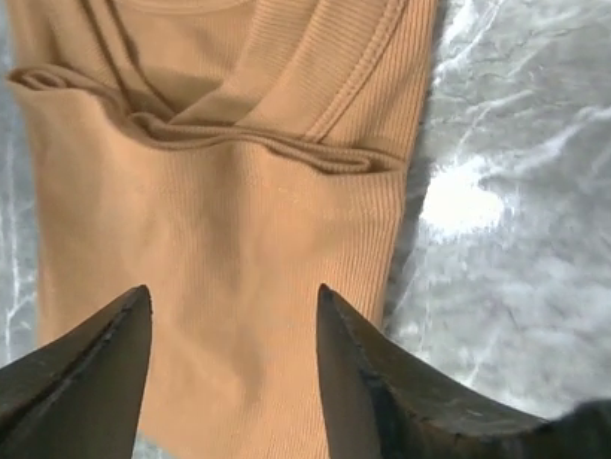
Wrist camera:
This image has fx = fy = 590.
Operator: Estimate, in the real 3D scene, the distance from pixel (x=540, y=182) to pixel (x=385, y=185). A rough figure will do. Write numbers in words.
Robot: forty-five millimetres
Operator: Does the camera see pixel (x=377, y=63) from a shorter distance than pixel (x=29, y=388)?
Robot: no
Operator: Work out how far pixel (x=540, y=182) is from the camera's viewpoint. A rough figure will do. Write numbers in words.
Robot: one hundred eighty-one millimetres
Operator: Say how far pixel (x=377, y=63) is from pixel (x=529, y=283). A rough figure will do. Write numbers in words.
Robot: eighty-five millimetres
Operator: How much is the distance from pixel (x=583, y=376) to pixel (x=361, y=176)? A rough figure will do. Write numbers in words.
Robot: ninety-six millimetres
